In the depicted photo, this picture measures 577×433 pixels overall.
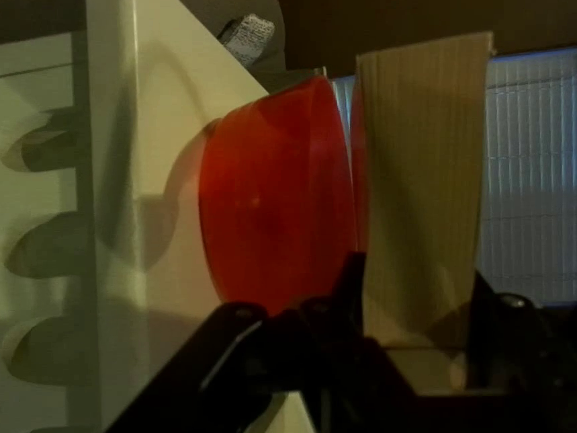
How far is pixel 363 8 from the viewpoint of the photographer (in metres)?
2.117

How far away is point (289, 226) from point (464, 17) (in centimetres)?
213.8

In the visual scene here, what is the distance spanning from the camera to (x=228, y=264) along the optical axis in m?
0.191

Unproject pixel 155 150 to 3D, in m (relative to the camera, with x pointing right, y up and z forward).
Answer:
(-0.045, 0.022, 0.170)

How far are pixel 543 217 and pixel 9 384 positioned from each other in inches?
90.07

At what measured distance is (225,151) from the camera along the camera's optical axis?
0.639 feet

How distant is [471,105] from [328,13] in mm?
2214

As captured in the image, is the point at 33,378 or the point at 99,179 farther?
the point at 33,378

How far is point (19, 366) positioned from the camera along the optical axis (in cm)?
19.1

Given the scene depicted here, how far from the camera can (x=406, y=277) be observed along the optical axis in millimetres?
136

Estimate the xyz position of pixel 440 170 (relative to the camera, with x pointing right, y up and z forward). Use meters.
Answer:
(0.040, 0.012, 0.126)

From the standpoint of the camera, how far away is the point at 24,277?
0.190 m

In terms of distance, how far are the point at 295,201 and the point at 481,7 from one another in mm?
2147

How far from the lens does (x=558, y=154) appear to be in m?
2.033

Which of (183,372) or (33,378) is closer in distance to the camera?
(183,372)

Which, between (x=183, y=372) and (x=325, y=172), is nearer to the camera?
(x=183, y=372)

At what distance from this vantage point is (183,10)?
0.195 m

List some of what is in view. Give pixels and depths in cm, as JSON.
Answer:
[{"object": "bowl", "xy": [277, 198], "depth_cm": 18.0}]
